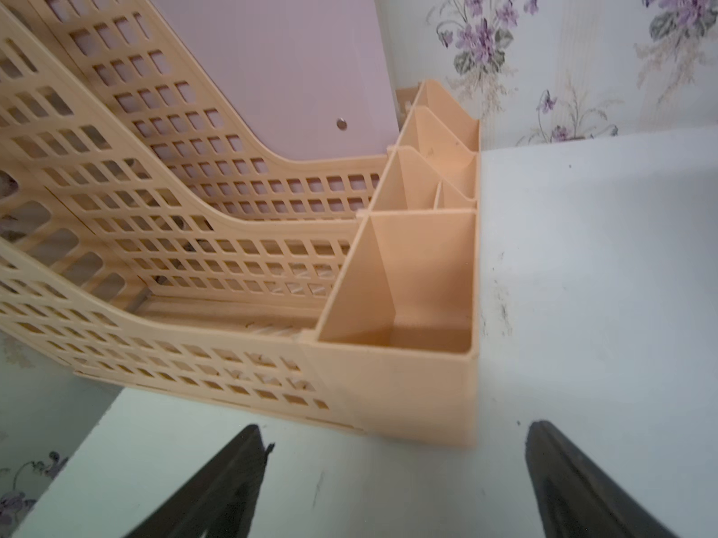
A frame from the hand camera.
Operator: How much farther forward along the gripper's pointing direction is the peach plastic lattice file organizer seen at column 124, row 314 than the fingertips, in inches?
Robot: About 2.4 in, forward only.
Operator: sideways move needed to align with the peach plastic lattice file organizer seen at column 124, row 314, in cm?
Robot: Probably 13.5 cm to the left.
